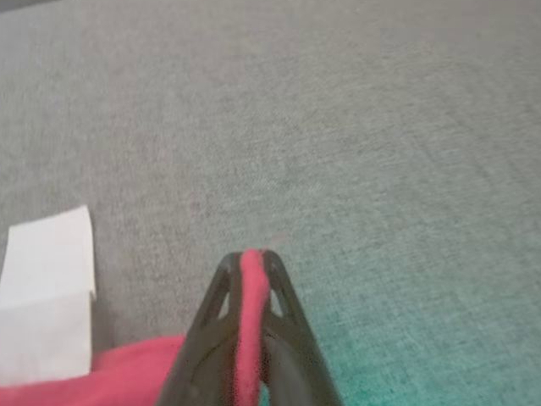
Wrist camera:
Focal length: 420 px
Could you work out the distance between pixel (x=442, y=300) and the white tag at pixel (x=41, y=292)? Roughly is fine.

11 cm

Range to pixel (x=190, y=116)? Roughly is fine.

16 cm

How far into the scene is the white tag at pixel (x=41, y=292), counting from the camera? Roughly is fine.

11 cm

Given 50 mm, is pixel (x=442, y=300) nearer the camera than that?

No

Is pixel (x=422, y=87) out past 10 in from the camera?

No

